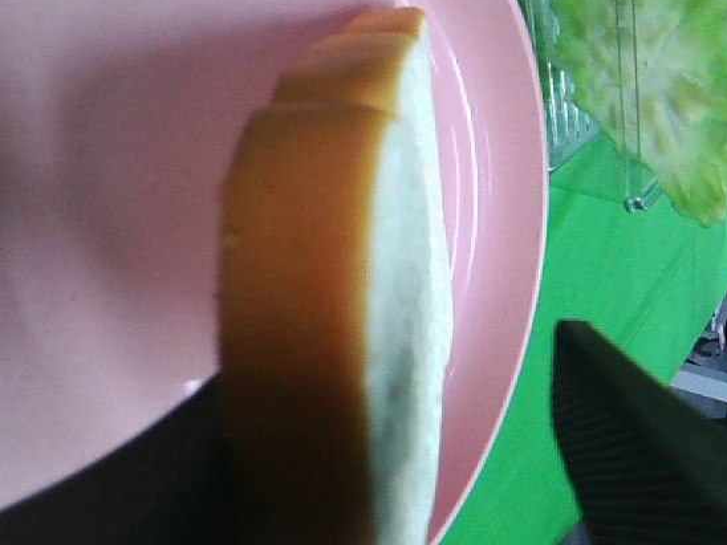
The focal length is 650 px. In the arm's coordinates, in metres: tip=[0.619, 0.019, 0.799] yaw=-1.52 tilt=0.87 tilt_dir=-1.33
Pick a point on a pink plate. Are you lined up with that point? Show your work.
Pink plate: pixel (151, 21)
Going straight down, the gripper lands at: (222, 288)
Gap right in the image ~ -0.012 m
Gap up in the image ~ 0.063 m
Image right, in the arm's axes = (cos(yaw), sin(yaw)) = (cos(-1.52), sin(-1.52)) = (0.051, -0.999)
Image up, in the arm's axes = (-sin(yaw), cos(yaw)) = (0.999, 0.051)
Move = gap right * image right + gap up * image up = -0.012 * (0.051, -0.999) + 0.063 * (0.999, 0.051) = (0.062, 0.015) m
Goal = tip + move = (0.619, 0.019) + (0.062, 0.015) = (0.681, 0.034) m
Length of the move = sqrt(0.062**2 + 0.015**2) = 0.064 m
Lined up (within 0.02 m)? 0.064 >= 0.02, so no
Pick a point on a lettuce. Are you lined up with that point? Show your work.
Lettuce: pixel (703, 37)
Going straight down, the gripper lands at: (222, 288)
Gap right in the image ~ 0.141 m
Gap up in the image ~ 0.064 m
Image right, in the arm's axes = (cos(yaw), sin(yaw)) = (cos(-1.52), sin(-1.52)) = (0.051, -0.999)
Image up, in the arm's axes = (-sin(yaw), cos(yaw)) = (0.999, 0.051)
Move = gap right * image right + gap up * image up = 0.141 * (0.051, -0.999) + 0.064 * (0.999, 0.051) = (0.071, -0.138) m
Goal = tip + move = (0.619, 0.019) + (0.071, -0.138) = (0.690, -0.119) m
Length of the move = sqrt(0.071**2 + (-0.138)**2) = 0.155 m
Lined up (within 0.02 m)? 0.155 >= 0.02, so no
